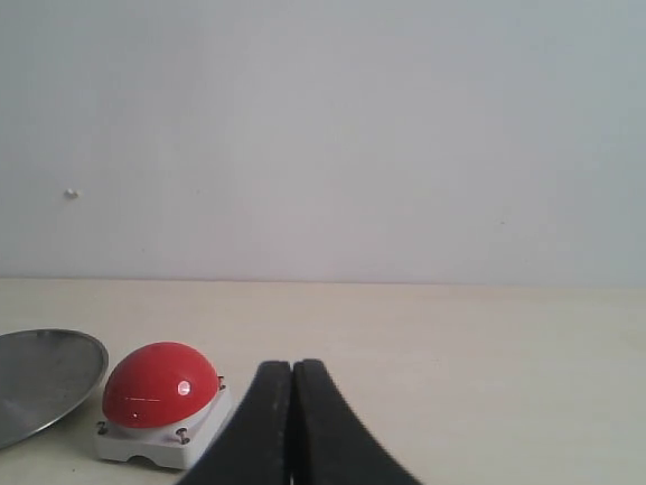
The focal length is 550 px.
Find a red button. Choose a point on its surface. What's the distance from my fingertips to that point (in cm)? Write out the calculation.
Where the fingertips would meet: pixel (293, 402), depth ~ 12.0 cm
Red button: pixel (165, 381), depth ~ 42.3 cm
Ahead = object depth - fingertip depth = 42.3 - 12.0 = 30.3 cm
Right of the fingertips ~ -9.4 cm
Down from the fingertips ~ 6.9 cm
Distance = sqrt(ahead**2 + right**2 + down**2) = sqrt(30.3**2 + (-9.4)**2 + 6.9**2) = 32.5 cm
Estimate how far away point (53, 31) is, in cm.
66.1
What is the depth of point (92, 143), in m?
0.710
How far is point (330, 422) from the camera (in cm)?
8.9
